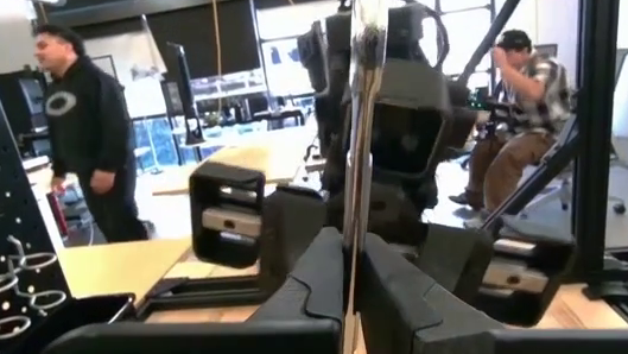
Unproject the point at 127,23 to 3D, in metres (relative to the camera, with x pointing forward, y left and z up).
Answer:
(4.437, 2.141, 1.766)

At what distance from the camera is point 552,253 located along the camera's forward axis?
0.172 meters

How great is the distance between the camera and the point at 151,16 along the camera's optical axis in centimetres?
432.9

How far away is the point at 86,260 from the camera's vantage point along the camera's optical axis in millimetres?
980

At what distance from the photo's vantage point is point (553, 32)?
3.599 metres

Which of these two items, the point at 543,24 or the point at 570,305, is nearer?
the point at 570,305

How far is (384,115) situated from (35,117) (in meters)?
4.388

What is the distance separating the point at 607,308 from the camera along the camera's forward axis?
0.522m

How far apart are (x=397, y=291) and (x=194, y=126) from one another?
4034 millimetres

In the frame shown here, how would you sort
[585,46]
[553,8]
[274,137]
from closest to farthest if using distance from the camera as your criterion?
1. [585,46]
2. [274,137]
3. [553,8]

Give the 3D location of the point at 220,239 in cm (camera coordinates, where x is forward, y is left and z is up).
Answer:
(20.2, 4.9, -3.3)

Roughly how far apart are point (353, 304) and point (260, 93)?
13.388 ft

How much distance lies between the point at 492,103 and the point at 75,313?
6.579ft

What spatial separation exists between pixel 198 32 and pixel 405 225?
4.601 m

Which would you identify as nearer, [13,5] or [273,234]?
[273,234]

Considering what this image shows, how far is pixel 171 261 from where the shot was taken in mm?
914

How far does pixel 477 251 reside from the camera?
0.166 metres

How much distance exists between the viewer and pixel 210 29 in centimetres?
427.2

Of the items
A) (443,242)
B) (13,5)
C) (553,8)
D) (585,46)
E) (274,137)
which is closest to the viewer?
(443,242)

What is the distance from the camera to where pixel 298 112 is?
389.0 centimetres

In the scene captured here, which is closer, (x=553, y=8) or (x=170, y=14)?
(x=553, y=8)

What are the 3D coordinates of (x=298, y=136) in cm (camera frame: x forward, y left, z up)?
(297.0, 11.8, 31.3)

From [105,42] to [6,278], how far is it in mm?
5008
